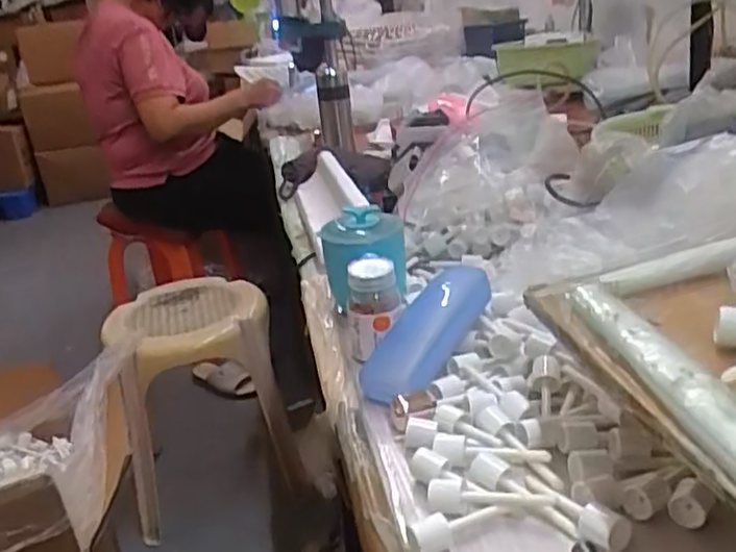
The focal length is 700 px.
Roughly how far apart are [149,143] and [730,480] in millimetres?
1950

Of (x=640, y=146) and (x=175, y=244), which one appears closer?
(x=640, y=146)

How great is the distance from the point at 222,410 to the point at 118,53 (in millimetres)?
1070

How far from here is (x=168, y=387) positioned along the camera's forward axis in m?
2.052

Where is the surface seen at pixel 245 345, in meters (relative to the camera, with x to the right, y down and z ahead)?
(-0.243, 0.138, 1.386)

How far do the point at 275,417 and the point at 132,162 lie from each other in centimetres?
94.9

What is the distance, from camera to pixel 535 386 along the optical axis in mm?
527

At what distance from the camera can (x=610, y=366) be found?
0.386 metres

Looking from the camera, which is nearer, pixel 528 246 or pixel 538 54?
pixel 528 246

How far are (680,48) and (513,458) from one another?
1.198m

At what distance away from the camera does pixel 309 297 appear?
2.414ft

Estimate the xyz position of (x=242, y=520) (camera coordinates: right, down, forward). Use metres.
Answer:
(-0.251, 0.488, 1.394)

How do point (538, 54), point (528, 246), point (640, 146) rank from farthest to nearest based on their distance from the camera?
point (538, 54)
point (640, 146)
point (528, 246)

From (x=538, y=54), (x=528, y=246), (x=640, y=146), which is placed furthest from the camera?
(x=538, y=54)

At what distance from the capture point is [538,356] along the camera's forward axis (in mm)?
535

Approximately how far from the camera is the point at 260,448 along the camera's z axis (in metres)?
1.856

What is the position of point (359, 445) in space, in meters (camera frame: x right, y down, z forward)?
(-0.006, 0.120, 0.493)

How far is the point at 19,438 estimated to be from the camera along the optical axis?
1.207 meters

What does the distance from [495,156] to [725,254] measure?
0.416 metres

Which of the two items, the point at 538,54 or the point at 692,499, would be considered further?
the point at 538,54

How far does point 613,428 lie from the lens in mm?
459

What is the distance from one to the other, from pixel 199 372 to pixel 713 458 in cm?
184.2

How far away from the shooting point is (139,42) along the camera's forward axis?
6.632 ft
